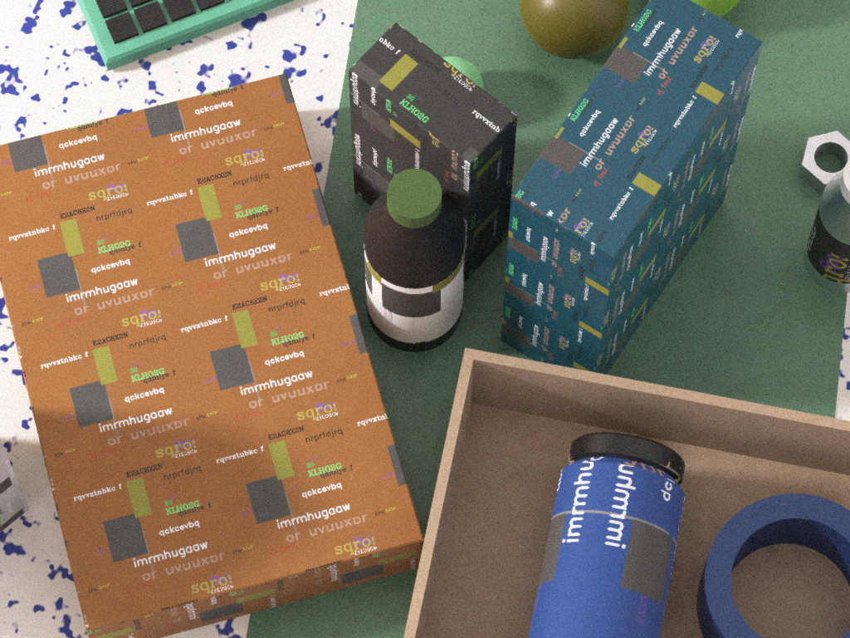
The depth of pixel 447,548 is 5.4 feet.
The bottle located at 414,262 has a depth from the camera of 5.2 feet.
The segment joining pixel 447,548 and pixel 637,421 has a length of 0.4 feet.
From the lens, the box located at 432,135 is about 5.2 feet away.
